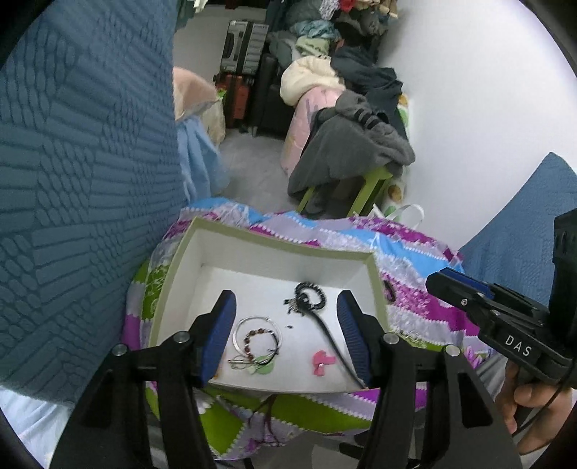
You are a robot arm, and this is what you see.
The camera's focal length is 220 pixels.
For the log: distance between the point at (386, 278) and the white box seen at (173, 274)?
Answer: 14.8 in
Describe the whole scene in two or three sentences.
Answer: An open white container with a few small items in it, including beaded loops and a pink piece, sits on a colourful patterned cloth. Behind it is a large heap of clothes and fabric, with a suitcase further back by the wall. Black gripper fingers reach in from the bottom of the view, and a hand holds a black device at the right.
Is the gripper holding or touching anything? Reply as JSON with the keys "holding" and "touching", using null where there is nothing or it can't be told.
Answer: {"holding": null, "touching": null}
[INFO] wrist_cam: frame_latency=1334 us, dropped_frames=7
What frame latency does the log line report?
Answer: 1334 us
